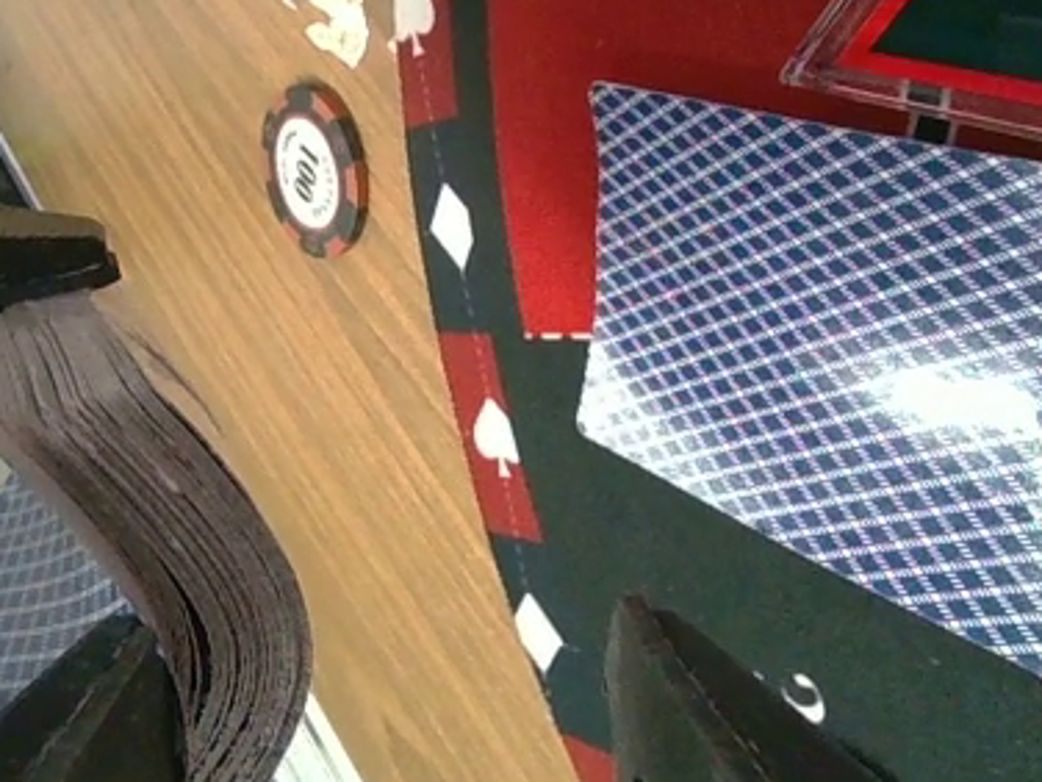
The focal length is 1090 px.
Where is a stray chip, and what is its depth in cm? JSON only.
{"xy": [314, 159], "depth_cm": 24.5}
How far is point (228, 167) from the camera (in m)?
0.287
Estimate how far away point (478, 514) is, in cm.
23.1
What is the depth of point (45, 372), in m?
0.101
